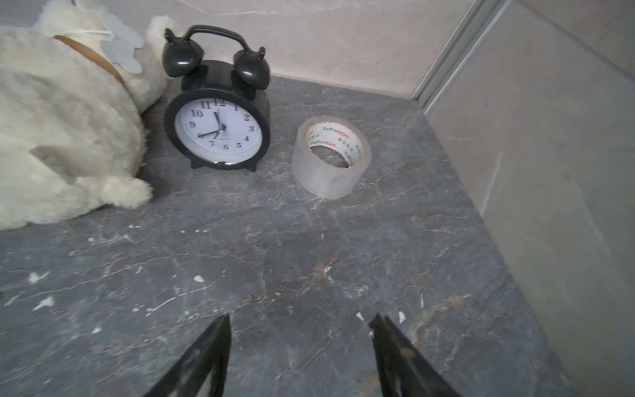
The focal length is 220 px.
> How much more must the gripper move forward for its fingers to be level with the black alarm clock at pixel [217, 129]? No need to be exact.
Roughly 177 millimeters.
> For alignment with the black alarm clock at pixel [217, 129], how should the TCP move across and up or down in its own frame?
95 millimeters left; 45 millimeters up.
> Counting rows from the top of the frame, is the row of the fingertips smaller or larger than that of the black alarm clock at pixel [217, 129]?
Larger.
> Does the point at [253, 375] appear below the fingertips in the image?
Yes.
